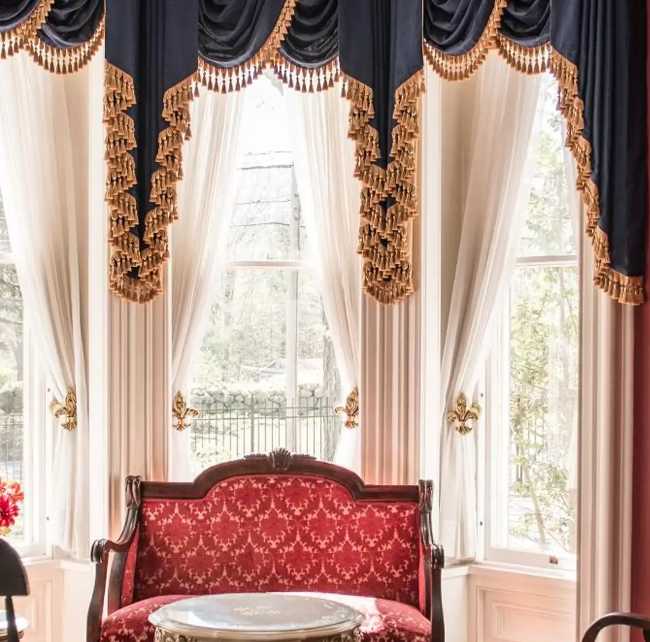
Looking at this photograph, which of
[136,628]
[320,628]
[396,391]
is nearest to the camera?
[320,628]

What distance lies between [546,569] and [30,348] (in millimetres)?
2327

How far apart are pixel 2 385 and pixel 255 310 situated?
113cm

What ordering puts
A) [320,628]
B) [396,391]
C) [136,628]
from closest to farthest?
[320,628] < [136,628] < [396,391]

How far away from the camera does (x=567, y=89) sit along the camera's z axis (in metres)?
4.70

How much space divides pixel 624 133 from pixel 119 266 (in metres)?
1.97

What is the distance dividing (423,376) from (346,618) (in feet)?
5.53

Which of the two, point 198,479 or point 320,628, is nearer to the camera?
point 320,628

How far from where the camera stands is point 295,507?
5071 millimetres

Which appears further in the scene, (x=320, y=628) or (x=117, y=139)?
(x=117, y=139)

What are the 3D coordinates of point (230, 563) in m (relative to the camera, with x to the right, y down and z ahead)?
(-0.38, 0.97, 4.99)

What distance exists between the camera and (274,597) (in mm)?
4068

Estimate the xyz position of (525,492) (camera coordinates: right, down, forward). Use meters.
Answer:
(0.83, 0.72, 5.35)

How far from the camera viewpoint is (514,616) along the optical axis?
5279mm

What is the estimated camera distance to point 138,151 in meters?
5.08

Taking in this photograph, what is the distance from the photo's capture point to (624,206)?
456 centimetres

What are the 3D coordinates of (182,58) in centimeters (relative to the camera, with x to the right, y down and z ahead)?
(-57, -105, 510)

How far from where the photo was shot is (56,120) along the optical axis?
5205mm

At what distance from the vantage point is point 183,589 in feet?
16.1

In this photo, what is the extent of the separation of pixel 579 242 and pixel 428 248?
0.64m

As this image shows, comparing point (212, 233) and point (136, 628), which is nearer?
point (136, 628)

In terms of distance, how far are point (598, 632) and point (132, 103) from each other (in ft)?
8.76

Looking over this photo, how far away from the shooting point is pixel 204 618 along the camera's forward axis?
370cm
